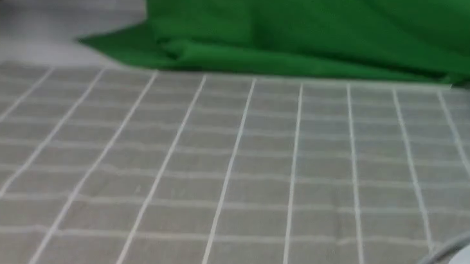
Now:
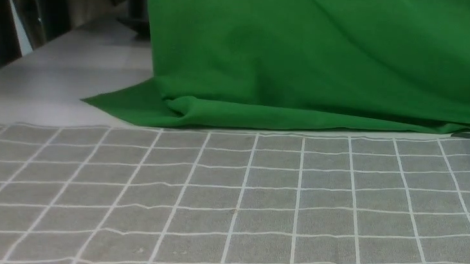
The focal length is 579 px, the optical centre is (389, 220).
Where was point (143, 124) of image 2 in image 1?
[137, 65]
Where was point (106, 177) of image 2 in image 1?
[101, 117]
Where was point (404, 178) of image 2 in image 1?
[403, 128]
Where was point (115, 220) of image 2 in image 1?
[111, 159]
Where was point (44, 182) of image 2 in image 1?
[38, 120]
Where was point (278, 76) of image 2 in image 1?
[277, 20]
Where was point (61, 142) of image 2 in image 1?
[53, 82]
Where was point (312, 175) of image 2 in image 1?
[310, 121]
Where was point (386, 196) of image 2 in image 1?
[385, 145]
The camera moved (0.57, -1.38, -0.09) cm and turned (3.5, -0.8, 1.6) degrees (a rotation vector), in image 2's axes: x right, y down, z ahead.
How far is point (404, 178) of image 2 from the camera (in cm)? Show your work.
In image 1: (403, 128)
Lens distortion: small
With the camera's turn undone = (403, 128) rotated by (-3.5, 0.8, -1.6) degrees = (409, 163)
Parallax in y = 163 - 178 = -15 px
Pixels from centre = 163 - 220 = -57 px
Depth = (focal length * move down - pixels from centre * move ahead) / parallax = (579 * (-1.38) - (-57) * (-0.09)) / (-15) = (-799.02 - 5.13) / (-15) = -804.15 / (-15) = 53.6 cm
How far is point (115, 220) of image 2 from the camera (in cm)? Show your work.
In image 1: (111, 159)
Lens distortion: small
With the camera's turn undone = (111, 159) rotated by (-3.5, 0.8, -1.6) degrees = (121, 202)
Parallax in y = 202 - 220 = -18 px
Pixels from centre = 202 - 220 = -18 px
Depth = (focal length * move down - pixels from centre * move ahead) / parallax = (579 * (-1.38) - (-18) * (-0.09)) / (-18) = (-799.02 - 1.62) / (-18) = -800.64 / (-18) = 44.5 cm
